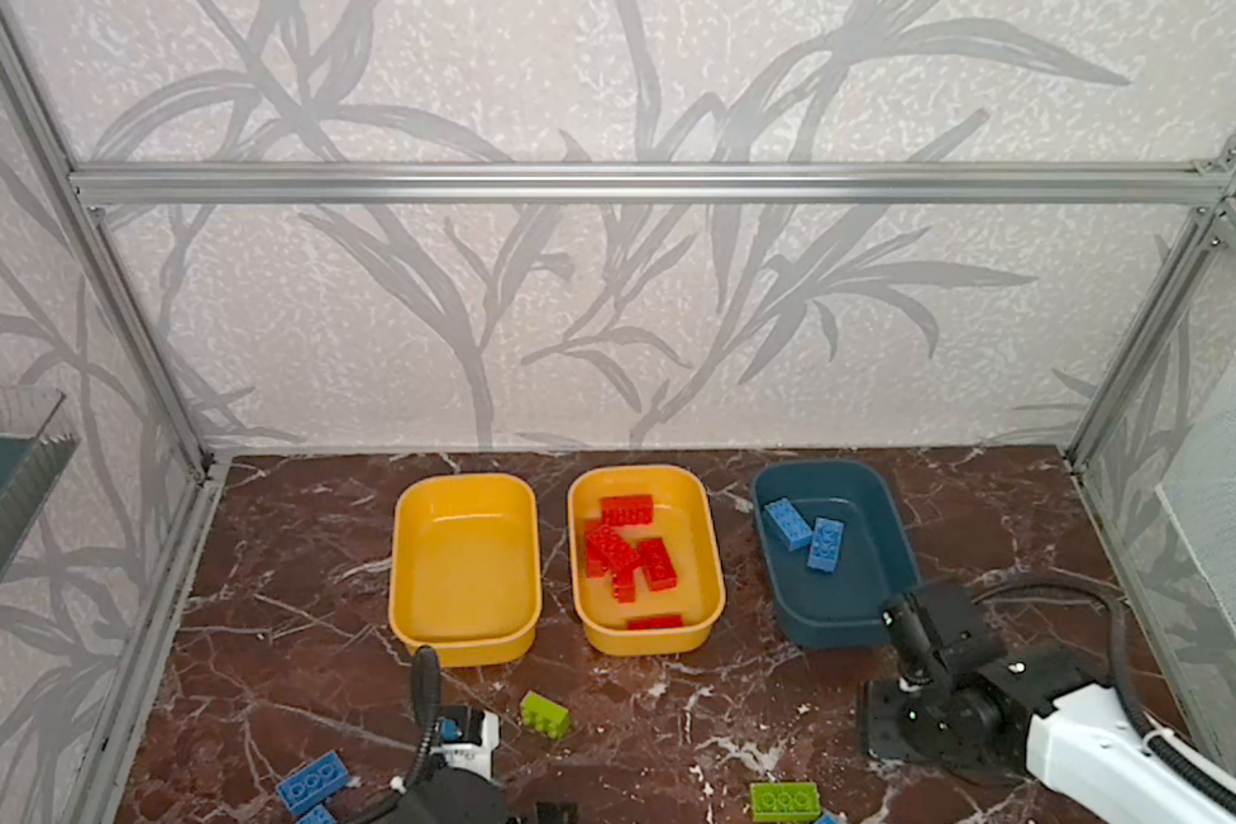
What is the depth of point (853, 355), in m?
1.166
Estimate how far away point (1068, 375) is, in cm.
118.8
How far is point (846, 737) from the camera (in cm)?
97.5
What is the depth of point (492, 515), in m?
1.153
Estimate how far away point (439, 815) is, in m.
0.585
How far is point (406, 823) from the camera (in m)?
0.592
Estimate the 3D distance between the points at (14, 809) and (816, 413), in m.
1.009
